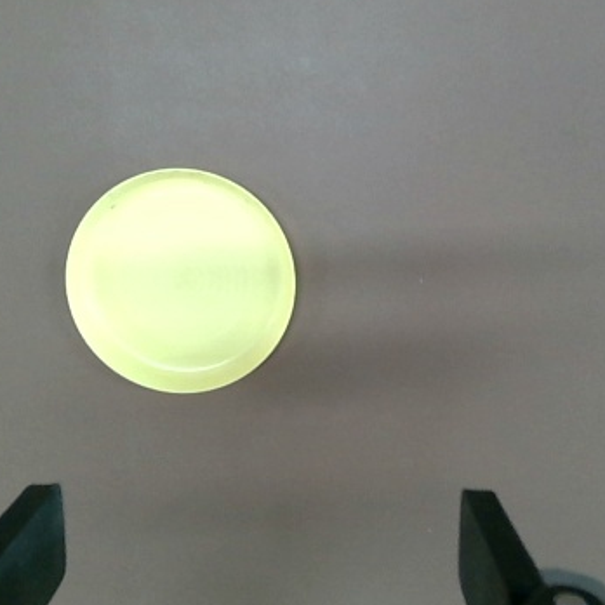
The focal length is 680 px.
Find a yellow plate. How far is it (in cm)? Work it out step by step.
Pixel: (181, 272)
Edge pixels: (66, 280), (294, 280)
Size in pixels = 294 - 66 = 228 px
Real size ≈ 18.6 cm
Distance = focal length × real size / size in pixels = 680 × 18.6 / 228 = 55.5 cm
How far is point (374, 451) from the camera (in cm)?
58.5
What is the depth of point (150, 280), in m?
0.558
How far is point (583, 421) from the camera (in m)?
0.583
